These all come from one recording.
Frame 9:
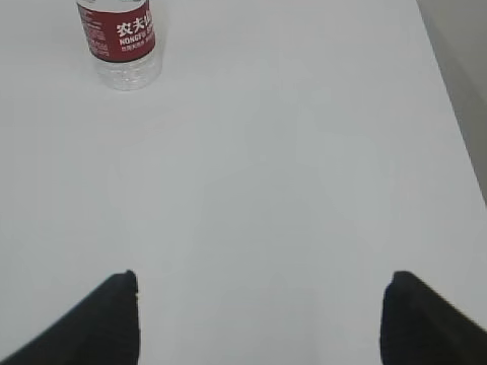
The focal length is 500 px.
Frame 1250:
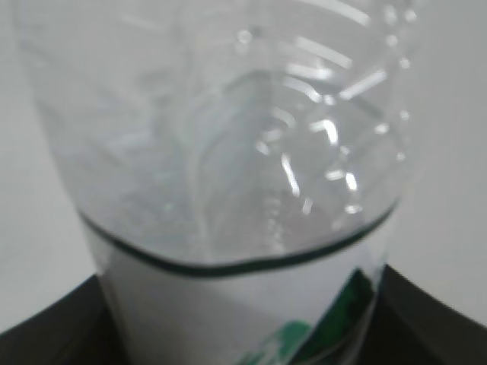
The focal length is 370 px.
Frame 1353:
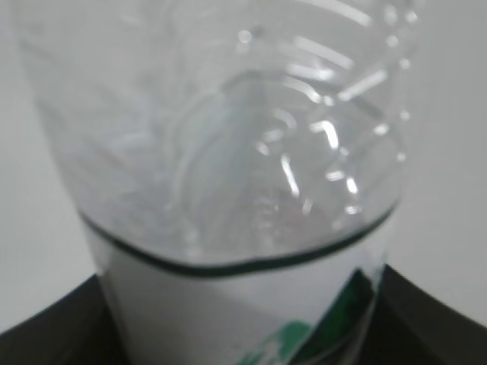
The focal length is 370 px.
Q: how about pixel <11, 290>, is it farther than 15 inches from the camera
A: no
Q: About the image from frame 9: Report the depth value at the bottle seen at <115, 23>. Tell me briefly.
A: It's about 17.1 inches away.
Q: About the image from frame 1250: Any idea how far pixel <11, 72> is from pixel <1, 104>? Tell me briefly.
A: Around 1.3 inches.
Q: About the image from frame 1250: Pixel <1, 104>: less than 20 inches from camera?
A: yes
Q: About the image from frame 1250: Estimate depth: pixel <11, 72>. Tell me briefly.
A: I'd say 10.7 inches.
